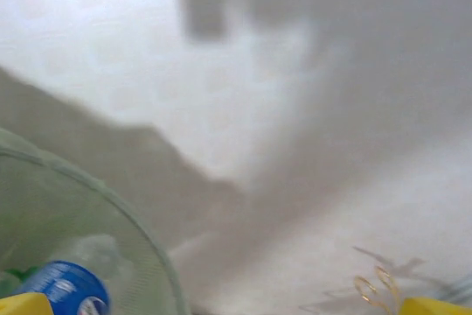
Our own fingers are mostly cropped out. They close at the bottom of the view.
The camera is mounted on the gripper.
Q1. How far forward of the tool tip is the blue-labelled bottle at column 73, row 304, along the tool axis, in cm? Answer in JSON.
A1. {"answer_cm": 8.3}

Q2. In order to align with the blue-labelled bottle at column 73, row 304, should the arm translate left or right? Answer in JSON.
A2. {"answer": "left"}

